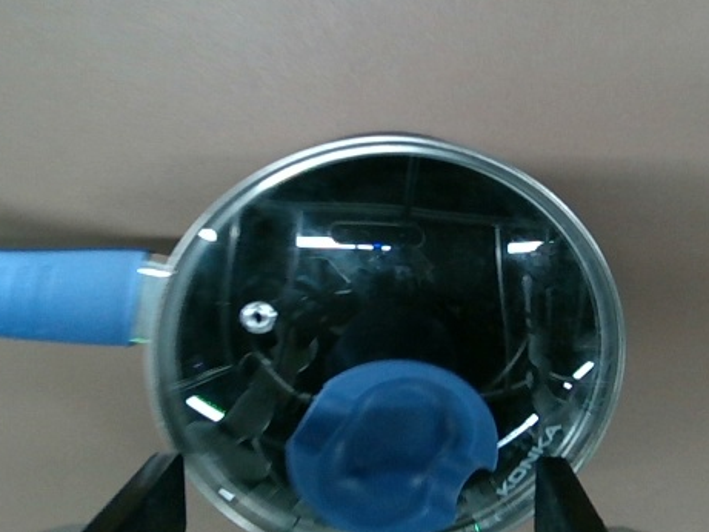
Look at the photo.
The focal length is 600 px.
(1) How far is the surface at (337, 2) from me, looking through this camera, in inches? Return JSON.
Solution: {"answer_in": 10.1}
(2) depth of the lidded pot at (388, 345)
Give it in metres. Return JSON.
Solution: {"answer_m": 0.205}
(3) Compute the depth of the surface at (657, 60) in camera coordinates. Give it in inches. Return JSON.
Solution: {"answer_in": 10.3}
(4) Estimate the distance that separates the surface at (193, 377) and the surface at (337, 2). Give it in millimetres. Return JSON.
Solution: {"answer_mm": 168}
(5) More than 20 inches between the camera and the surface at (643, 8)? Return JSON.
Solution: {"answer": false}
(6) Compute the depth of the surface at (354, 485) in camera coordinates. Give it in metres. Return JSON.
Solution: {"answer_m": 0.173}
